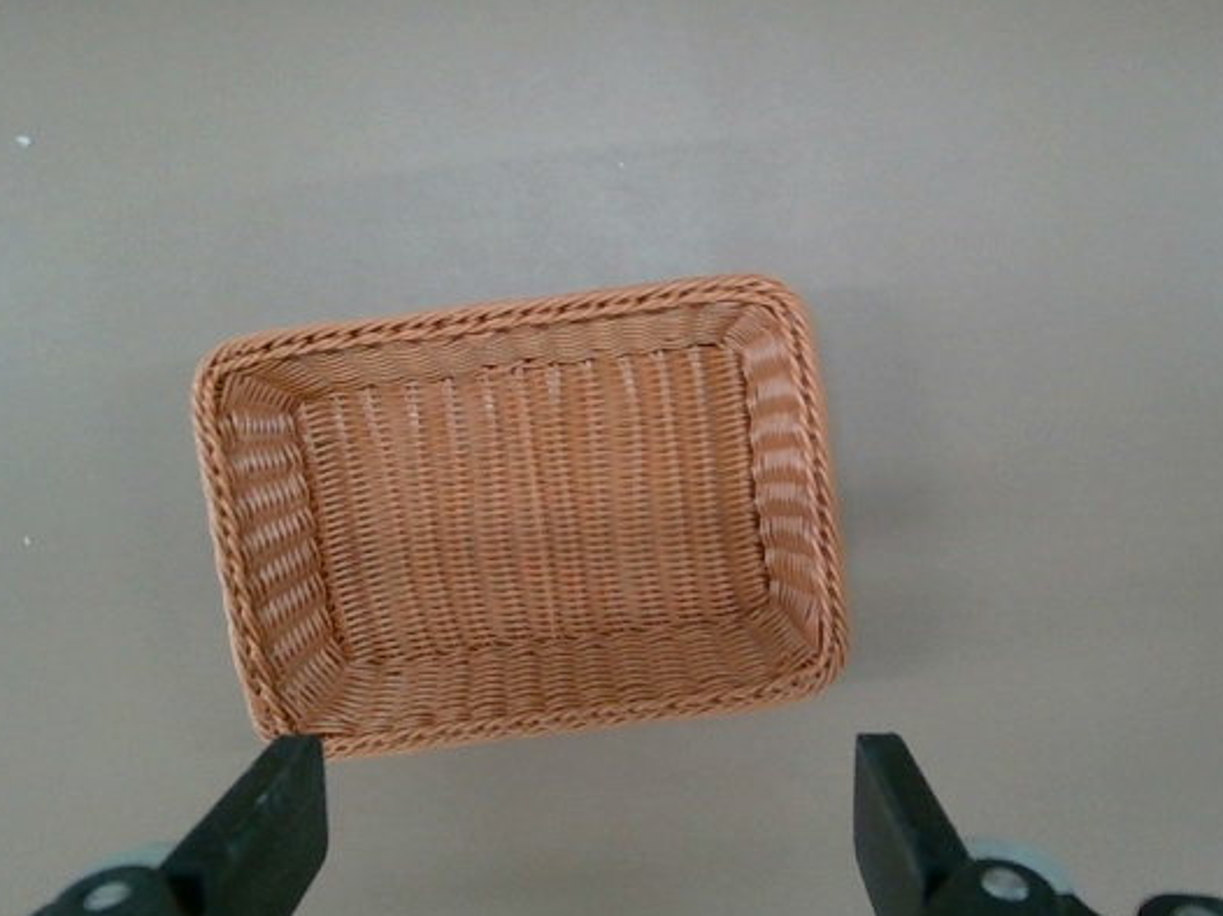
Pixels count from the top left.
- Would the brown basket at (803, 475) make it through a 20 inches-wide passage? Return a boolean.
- true
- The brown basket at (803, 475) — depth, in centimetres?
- Looks like 50.3 centimetres.
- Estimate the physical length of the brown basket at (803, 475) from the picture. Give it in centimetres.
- 34.0 centimetres end to end.
